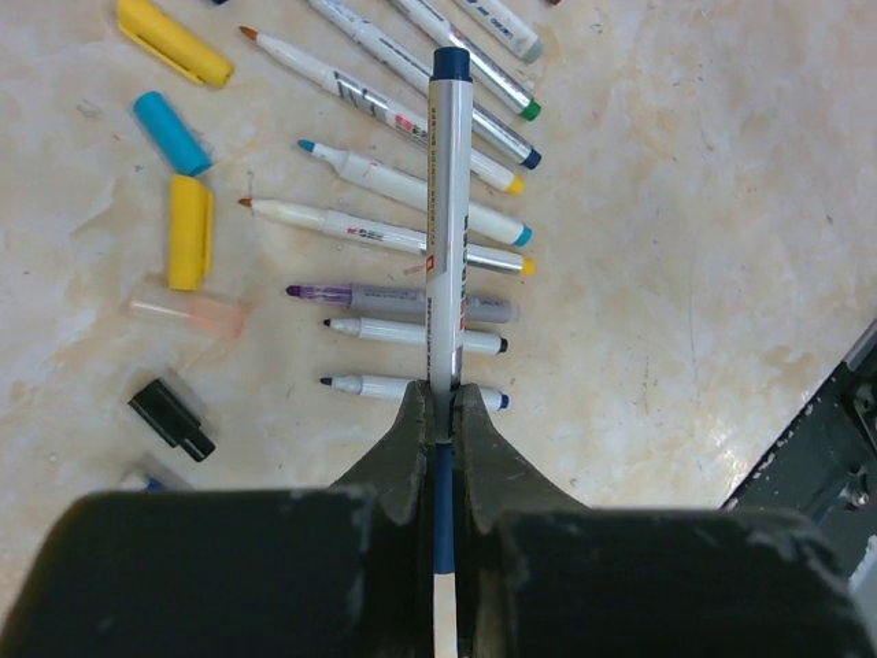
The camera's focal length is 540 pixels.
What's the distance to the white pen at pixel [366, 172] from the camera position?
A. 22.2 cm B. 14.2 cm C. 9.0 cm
A.
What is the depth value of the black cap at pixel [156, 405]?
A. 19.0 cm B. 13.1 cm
A.
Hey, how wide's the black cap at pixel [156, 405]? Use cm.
1.3 cm.
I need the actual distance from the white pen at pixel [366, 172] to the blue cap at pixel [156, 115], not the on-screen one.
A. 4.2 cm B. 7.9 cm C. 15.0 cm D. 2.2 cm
B.
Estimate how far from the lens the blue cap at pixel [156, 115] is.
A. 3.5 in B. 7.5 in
B.
